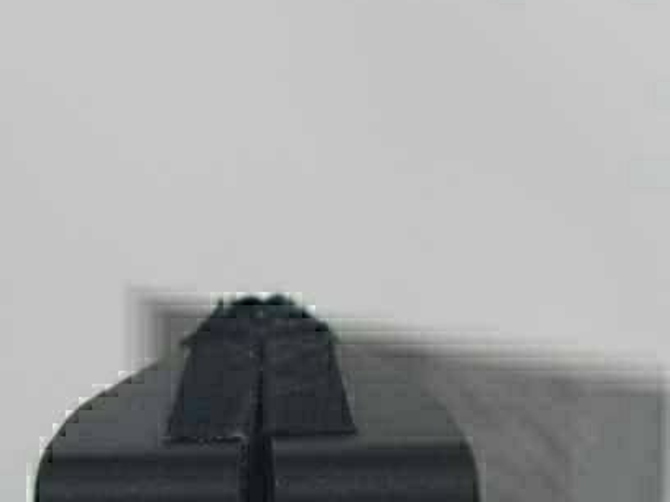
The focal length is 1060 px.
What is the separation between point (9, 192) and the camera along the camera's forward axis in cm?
41.7

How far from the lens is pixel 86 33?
1.353 feet

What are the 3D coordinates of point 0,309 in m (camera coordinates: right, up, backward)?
(-0.132, -0.023, -0.419)

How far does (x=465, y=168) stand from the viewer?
15.74 inches

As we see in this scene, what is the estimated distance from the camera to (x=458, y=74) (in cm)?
39.9

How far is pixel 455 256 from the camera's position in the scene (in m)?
0.401

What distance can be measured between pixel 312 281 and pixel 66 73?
126 mm

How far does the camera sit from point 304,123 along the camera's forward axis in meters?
0.404

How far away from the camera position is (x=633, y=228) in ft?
1.296

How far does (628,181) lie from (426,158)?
0.244 feet

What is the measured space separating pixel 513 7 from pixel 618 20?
3.9 cm

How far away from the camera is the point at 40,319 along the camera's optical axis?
417mm

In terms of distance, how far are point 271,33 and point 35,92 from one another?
9.6cm

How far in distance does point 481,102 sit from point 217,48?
10.2 centimetres

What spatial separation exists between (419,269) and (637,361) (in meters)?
0.087

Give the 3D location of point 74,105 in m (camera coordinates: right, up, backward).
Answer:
(-0.101, 0.057, -0.413)

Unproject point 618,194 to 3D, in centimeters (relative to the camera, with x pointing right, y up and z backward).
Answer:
(10.4, 2.1, -39.5)

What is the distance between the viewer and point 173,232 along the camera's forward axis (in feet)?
1.346
